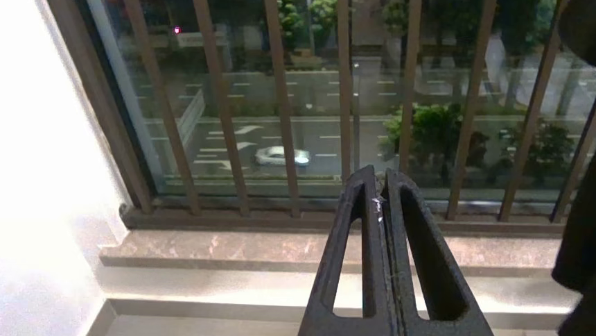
Estimate the camera's range to pixel (468,66). No need to be exact. It's roughly 86 cm from the lens.
Between pixel (7,94) and pixel (134,214), what's the distance? No need to be exact. Somewhere around 38 cm.
checking depth order, pixel (193,193) or pixel (7,94) nearer the camera? Pixel (7,94) sits closer.
Find the depth of pixel (246,220). No need to be exact. Depth: 113 cm.
Find the real distance, not the image one, between pixel (468,66) and pixel (287,194). No need to be exact. They're about 51 cm apart.
Depth to pixel (134,214), please. No need to be exact. 116 cm, roughly.
How far from the camera would you say pixel (190,135) is? No need to be exact. Roughly 106 cm.
